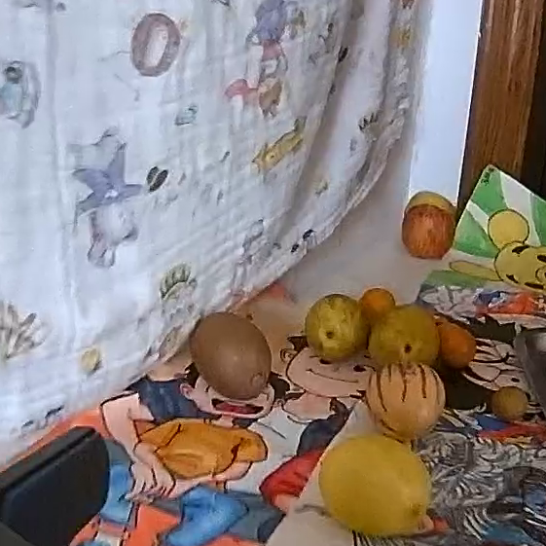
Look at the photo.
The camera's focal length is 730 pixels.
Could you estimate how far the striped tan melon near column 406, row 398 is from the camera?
45.8 centimeters
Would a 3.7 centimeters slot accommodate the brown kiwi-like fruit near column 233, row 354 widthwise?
nope
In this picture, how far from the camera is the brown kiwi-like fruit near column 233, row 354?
48.3 centimeters
